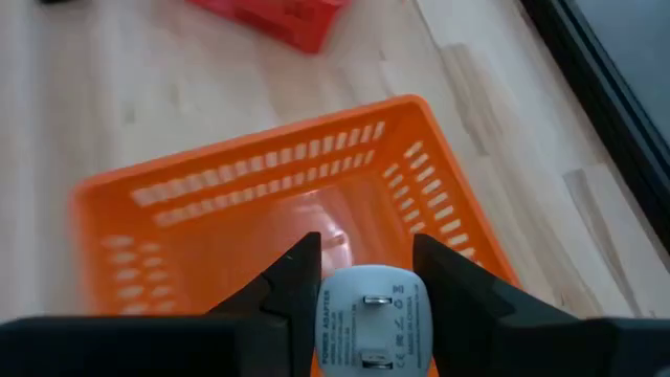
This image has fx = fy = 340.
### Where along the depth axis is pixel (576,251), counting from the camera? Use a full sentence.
Pixel (576,251) sits 8.4 inches from the camera.

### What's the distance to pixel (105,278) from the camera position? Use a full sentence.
From the lens, pixel (105,278) is about 4.8 inches away.

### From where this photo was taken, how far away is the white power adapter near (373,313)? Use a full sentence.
In camera coordinates, the white power adapter near (373,313) has a depth of 3.2 inches.

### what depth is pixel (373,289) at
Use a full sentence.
The distance between the lens and pixel (373,289) is 3.2 inches.

